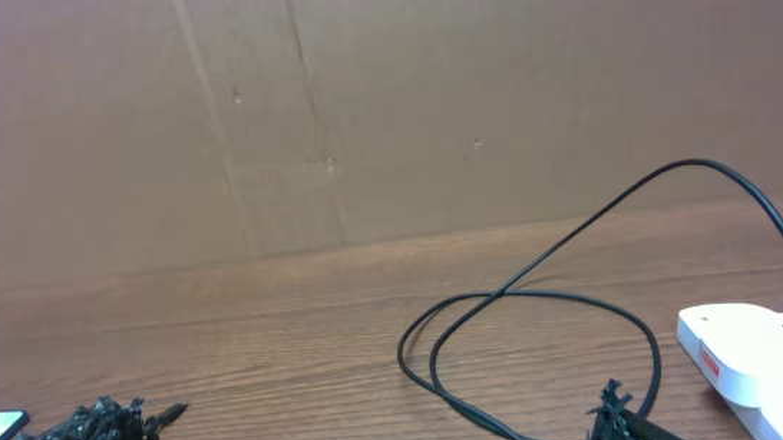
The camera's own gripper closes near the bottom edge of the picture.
Query: how far the strip seen at (x=759, y=363) from gripper fingers
Report lengths in centimetres. A rough figure will do. Spell it out.
Result: twenty-seven centimetres
